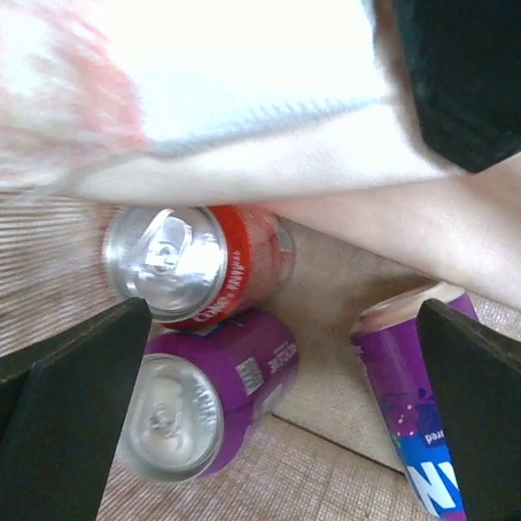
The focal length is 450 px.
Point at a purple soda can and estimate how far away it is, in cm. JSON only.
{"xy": [210, 380], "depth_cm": 17.9}
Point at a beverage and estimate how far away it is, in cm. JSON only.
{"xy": [202, 263], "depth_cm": 18.1}
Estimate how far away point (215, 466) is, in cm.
18.1
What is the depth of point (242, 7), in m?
0.060
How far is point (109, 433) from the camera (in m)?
0.119
